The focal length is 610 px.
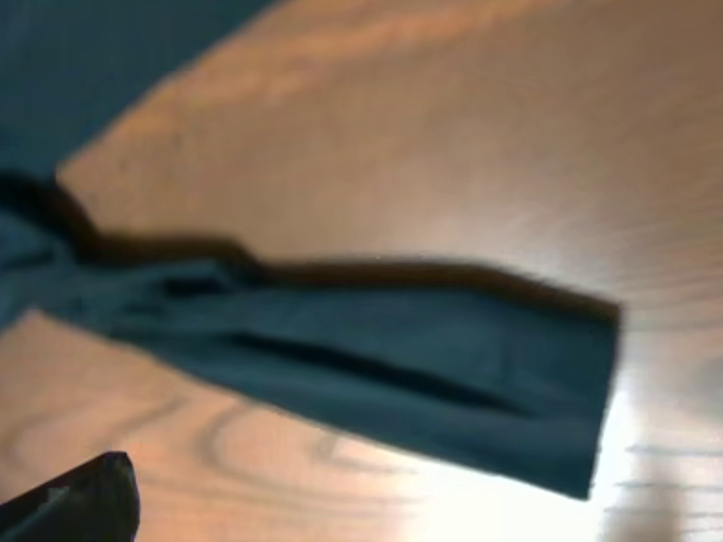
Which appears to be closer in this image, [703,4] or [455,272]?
[703,4]

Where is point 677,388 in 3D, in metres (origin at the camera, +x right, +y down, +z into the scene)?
(0.163, 0.060, 0.292)

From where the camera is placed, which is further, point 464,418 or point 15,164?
point 15,164

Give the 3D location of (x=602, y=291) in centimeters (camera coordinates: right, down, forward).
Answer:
(12.4, 1.0, 29.8)

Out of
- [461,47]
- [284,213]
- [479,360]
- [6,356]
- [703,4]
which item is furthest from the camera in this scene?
[6,356]

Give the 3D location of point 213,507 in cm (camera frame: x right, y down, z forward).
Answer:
(-10.6, 17.3, 45.2)

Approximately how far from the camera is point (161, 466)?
0.464 m

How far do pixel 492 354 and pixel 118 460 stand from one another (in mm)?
249

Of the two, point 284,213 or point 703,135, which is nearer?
point 703,135

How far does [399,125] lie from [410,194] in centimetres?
3.7

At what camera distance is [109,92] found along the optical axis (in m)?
0.399

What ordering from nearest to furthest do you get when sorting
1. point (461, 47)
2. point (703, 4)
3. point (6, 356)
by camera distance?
point (703, 4), point (461, 47), point (6, 356)

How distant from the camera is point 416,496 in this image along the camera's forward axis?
1.233ft

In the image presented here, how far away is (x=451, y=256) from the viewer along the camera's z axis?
329 millimetres

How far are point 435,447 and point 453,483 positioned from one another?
3.2 centimetres

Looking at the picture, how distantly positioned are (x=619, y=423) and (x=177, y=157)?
0.305 meters

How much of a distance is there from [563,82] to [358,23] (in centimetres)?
11.2

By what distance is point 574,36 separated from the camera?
0.910 ft

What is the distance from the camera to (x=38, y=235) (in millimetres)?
441

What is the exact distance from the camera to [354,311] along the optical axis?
35.3cm

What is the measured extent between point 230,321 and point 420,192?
14.7 centimetres

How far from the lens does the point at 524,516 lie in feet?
1.137

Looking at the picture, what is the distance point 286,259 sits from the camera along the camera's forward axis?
0.375 meters
